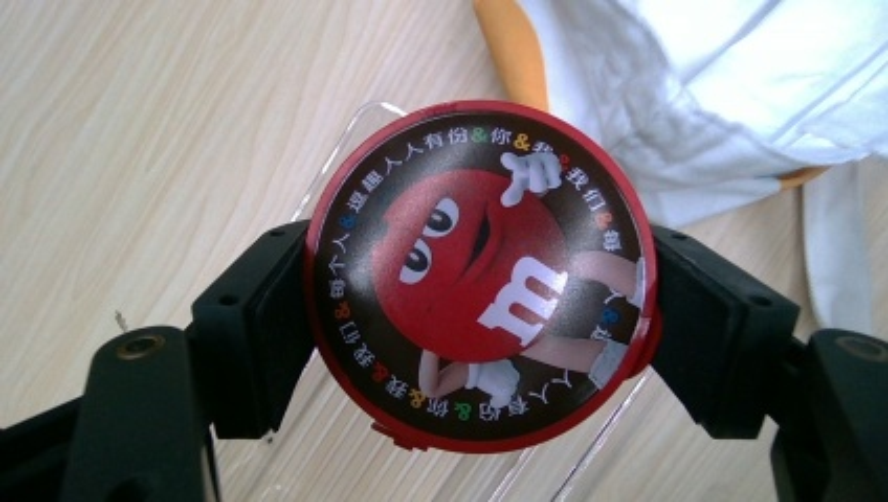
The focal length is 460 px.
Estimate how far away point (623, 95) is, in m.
0.173
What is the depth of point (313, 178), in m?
0.278
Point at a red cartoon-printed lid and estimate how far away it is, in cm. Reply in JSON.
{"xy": [482, 270], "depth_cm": 8.0}
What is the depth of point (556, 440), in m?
0.248
